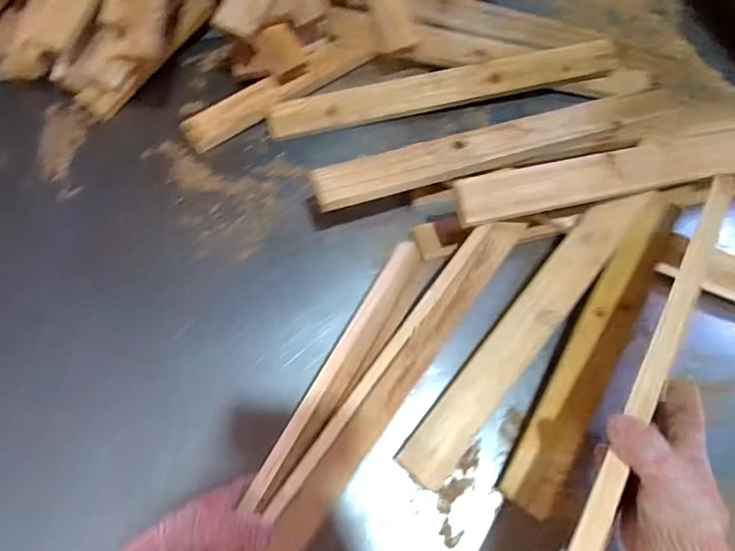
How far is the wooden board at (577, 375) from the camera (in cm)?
52.9
